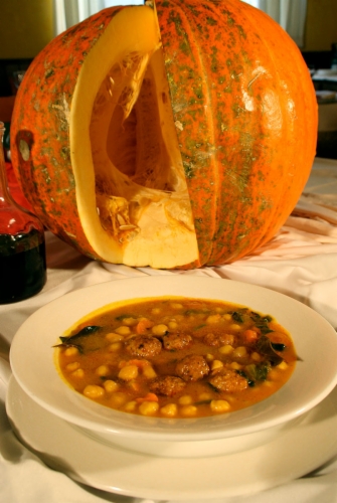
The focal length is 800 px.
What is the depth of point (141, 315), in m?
0.68
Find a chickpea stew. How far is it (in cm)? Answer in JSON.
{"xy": [177, 357], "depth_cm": 60.6}
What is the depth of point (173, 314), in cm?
67.5
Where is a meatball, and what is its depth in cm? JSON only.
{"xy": [228, 381], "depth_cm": 55.9}
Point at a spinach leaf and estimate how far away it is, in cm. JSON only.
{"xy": [77, 338], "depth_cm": 62.8}
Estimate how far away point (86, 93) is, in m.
0.75
